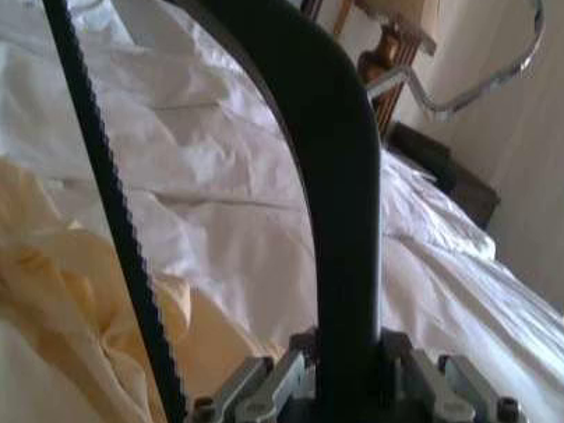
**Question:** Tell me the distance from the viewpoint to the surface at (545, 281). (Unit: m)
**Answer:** 2.837 m.

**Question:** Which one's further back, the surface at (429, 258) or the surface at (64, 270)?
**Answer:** The surface at (429, 258).

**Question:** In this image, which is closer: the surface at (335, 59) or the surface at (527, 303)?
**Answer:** The surface at (335, 59).

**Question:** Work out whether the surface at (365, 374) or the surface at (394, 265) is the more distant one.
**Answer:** The surface at (394, 265).

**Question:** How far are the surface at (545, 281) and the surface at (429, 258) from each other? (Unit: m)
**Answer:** 2.286 m.

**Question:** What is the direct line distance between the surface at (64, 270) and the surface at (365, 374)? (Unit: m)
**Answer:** 0.282 m.

